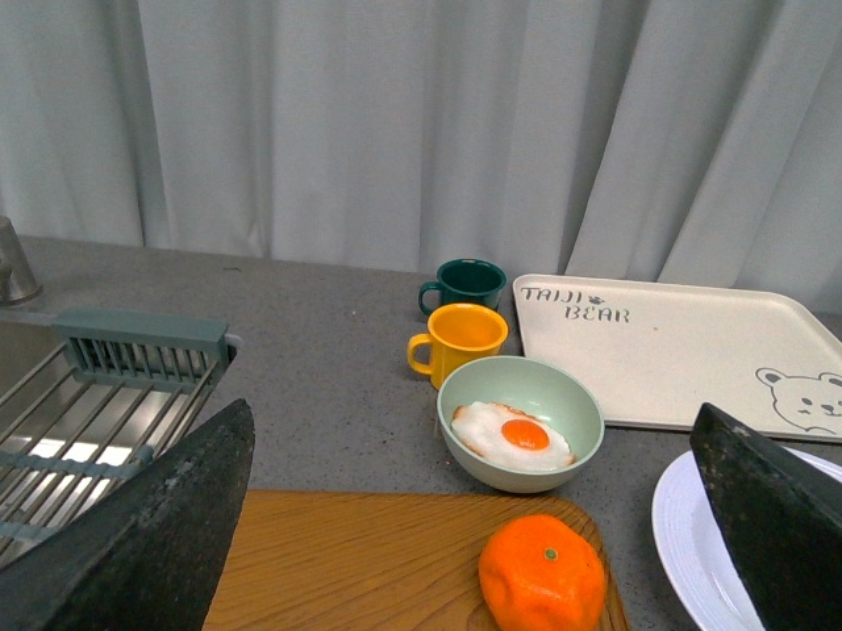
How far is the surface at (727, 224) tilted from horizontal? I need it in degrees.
about 84°
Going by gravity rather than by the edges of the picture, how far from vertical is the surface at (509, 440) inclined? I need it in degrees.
about 89°
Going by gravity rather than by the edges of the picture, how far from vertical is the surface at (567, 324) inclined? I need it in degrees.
about 88°
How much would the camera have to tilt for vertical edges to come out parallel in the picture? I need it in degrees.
about 32°
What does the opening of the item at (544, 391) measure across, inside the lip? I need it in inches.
about 5.0 in
